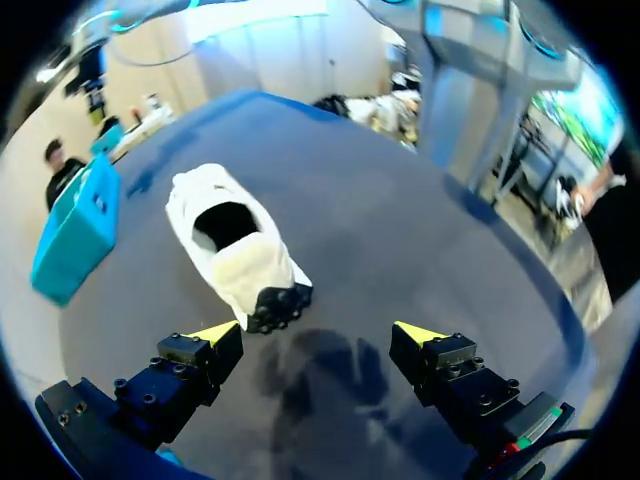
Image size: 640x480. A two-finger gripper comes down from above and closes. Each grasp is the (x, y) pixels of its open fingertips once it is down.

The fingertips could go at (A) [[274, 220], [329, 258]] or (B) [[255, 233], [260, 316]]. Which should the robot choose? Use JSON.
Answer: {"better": "B", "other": "misses"}

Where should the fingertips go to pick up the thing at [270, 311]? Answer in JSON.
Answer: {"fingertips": [[210, 296], [288, 242]]}

